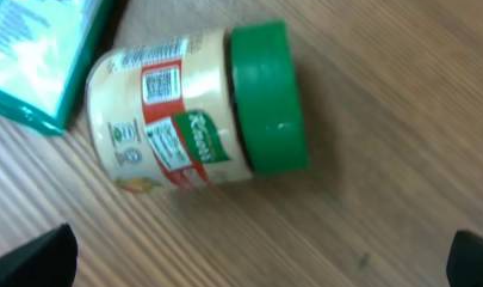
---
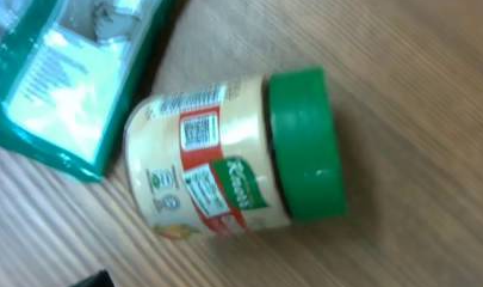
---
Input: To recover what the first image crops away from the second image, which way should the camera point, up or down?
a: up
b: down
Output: a
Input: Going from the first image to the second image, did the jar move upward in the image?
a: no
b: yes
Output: a
